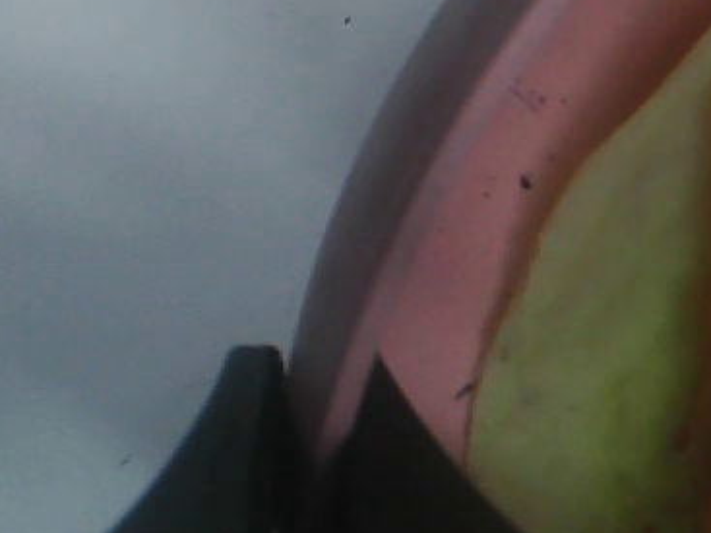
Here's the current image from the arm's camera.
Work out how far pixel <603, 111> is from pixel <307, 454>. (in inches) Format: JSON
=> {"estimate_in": 2.1}
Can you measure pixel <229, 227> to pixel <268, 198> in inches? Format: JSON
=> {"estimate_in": 0.5}
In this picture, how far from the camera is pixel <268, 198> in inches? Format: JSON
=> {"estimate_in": 10.6}
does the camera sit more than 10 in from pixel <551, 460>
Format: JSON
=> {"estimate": false}
